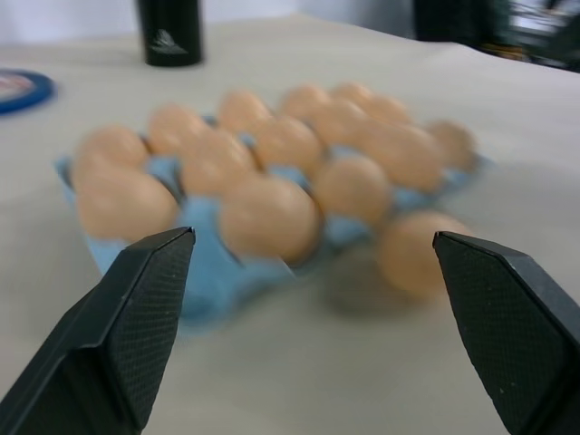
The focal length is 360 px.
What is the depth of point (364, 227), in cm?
17.6
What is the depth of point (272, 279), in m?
0.154
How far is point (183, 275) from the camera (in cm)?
9.4
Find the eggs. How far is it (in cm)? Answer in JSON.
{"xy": [273, 217], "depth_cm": 15.0}
